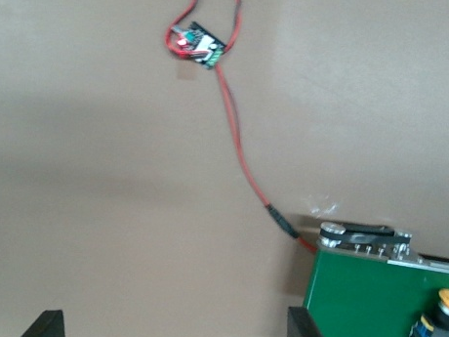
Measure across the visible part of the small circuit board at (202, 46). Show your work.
Physical size ≈ 5.4 cm
Edge pixels: (181, 31), (219, 59)
Apparent size = sqrt((219 - 181)^2 + (59 - 31)^2) = 47 px
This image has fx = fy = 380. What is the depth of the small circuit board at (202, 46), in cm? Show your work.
Distance from the camera = focal length * physical size / apparent size = 380 * 5.4 / 47 = 43.7 cm
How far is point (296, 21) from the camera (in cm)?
44.4
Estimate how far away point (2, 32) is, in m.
0.449
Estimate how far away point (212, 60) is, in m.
0.445
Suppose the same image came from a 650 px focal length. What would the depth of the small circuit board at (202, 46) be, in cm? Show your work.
Distance from the camera = focal length * physical size / apparent size = 650 * 5.4 / 47 = 74.7 cm
